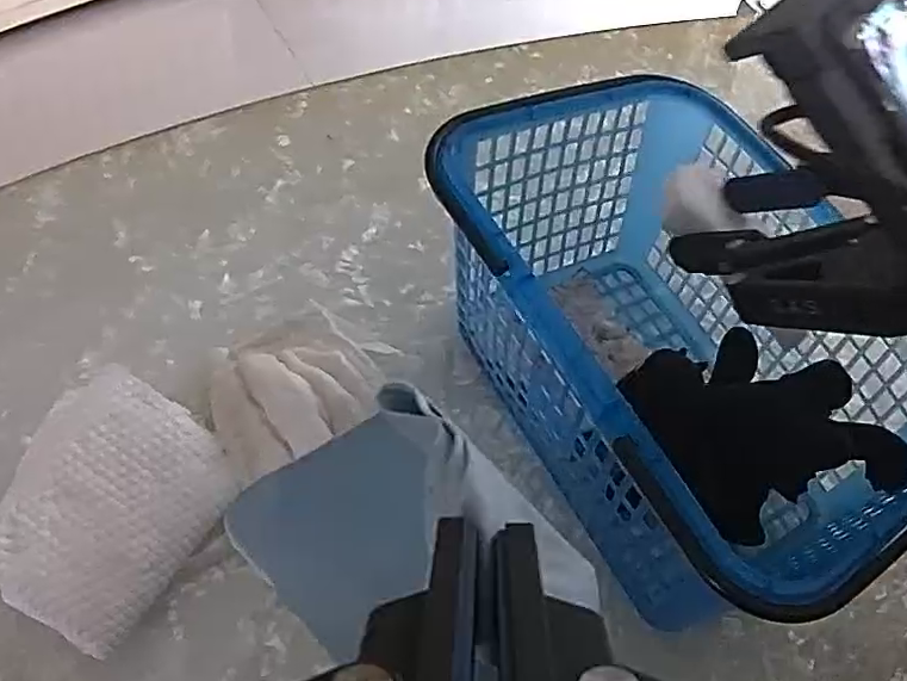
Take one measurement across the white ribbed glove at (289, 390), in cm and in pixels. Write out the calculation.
Physical size ≈ 8.6 cm
Endpoints: (215, 431), (358, 353)
Size in the image = √((358 − 215)² + (431 − 353)²) = 163 px
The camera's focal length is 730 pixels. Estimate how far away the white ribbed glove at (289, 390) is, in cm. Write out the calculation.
Distance = focal length × physical size ÷ size in the image = 730 × 8.6 ÷ 163 = 38.5 cm
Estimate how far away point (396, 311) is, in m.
0.432
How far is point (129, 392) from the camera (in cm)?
32.4
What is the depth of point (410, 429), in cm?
13.3
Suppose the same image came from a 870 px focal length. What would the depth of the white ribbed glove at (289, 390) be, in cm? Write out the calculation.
Distance = focal length × physical size ÷ size in the image = 870 × 8.6 ÷ 163 = 45.9 cm
